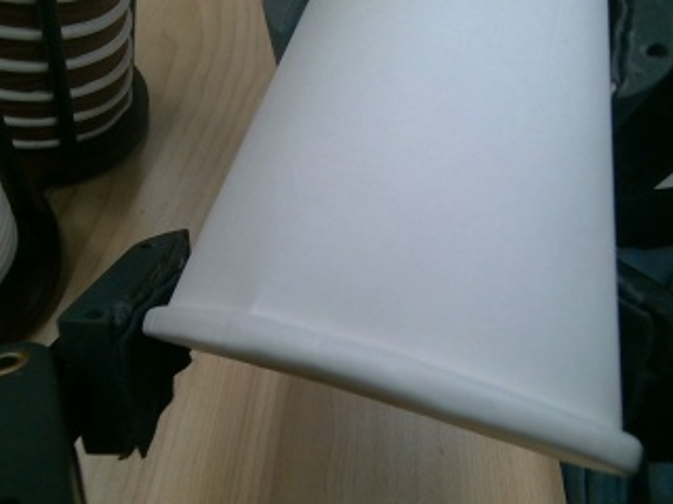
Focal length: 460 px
Prompt: depth check: point <446, 479> vs point <137, 158>, which is farther
Answer in a sentence.
Response: That's point <137, 158>.

Prompt: Any idea how far point <524, 418> is from point <486, 450>? Measure in millimeters. Tell me briefly.
Response: 181 mm or so.

Prompt: If I'm looking through this camera, how far away is point <486, 450>? Measure in millimeters. Answer in a sentence.
Response: It's about 212 mm away.

